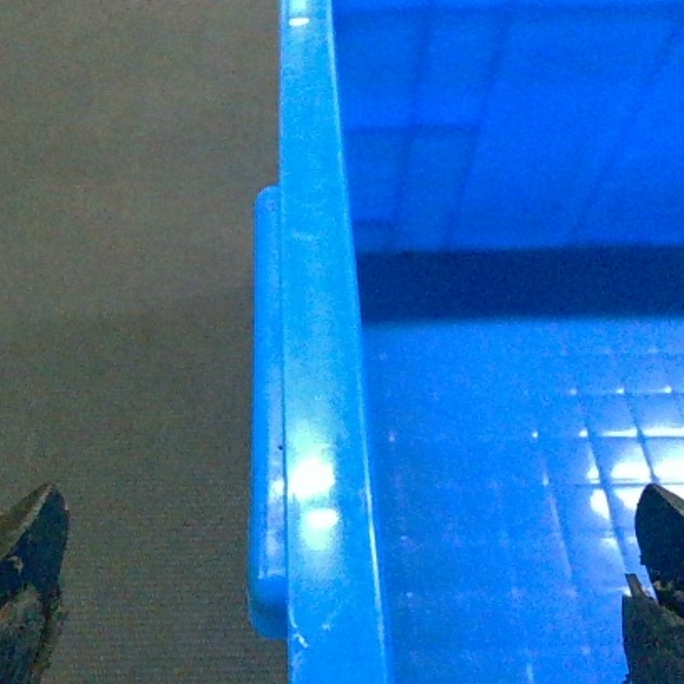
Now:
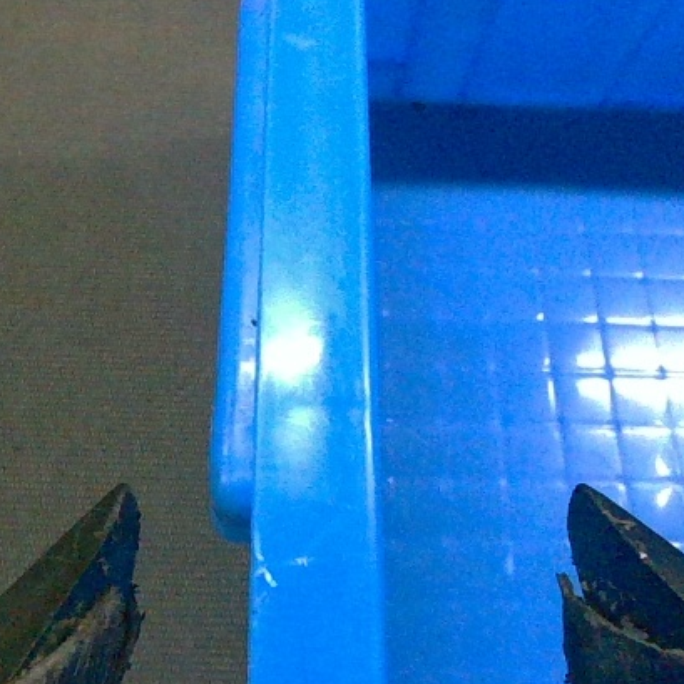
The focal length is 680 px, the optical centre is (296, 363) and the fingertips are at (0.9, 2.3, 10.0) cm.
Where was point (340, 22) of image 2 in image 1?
[332, 220]
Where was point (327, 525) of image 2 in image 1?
[344, 598]
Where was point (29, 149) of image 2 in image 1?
[70, 310]
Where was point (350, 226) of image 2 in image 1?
[348, 371]
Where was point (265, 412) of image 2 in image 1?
[292, 513]
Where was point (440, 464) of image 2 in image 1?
[454, 576]
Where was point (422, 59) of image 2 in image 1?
[407, 217]
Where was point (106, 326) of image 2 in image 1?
[140, 464]
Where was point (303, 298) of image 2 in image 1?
[316, 427]
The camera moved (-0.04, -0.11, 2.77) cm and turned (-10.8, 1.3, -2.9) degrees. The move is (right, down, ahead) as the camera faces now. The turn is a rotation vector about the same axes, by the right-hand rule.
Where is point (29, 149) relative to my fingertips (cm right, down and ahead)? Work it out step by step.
Same point in image 1: (70, 310)
Lens distortion: small
Corrected for the turn = (70, 310) rotated by (10.8, -1.3, 2.9) degrees = (51, 164)
Parallax in x = 51 - 29 = 22 px
Pixels from centre = 51 - 296 = -245 px
Depth = (focal length * move right - pixels from centre * move ahead) / parallax = (680 * (-0.04) - (-245) * 2.77) / 22 = (-27.2 - (-678.65)) / 22 = 651.45 / 22 = 29.6 cm
Right of the camera = (x - centre x) * depth / focal length = (29 - 296) * 29.6 / 680 = -11.6 cm
Down from the camera = (y - centre y) * depth / focal length = (149 - 363) * 29.6 / 680 = -9.3 cm
From the fingertips = (right, down, depth) - fingertips = (-11.6, -9.3, 29.6) - (0.9, 2.3, 10.0) = (-12.5, -11.6, 19.6) cm
Between the fingers? no
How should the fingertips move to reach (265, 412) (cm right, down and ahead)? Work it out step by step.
Same point in image 1: (292, 513)
Lens distortion: small, but there's too little parallax to triangulate reliably
Estimated depth: about 8.2 cm
Right of the camera = (x - centre x) * depth / focal length = (265 - 296) * 8.2 / 680 = -0.4 cm
Down from the camera = (y - centre y) * depth / focal length = (412 - 363) * 8.2 / 680 = 0.6 cm
From the fingertips = (right, down, depth) - fingertips = (-0.4, 0.6, 8.2) - (0.9, 2.3, 10.0) = (-1.3, -1.7, -1.8) cm
Between the fingers? no
